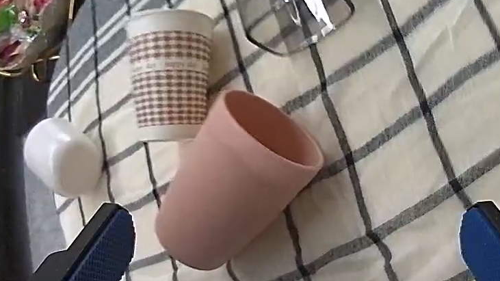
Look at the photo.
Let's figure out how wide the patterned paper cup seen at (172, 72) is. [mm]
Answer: 60 mm
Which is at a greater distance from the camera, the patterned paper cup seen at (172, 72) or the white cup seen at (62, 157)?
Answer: The white cup
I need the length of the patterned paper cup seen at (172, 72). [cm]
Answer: 9.4 cm
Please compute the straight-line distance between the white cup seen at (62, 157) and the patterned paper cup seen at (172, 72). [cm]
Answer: 15.3 cm
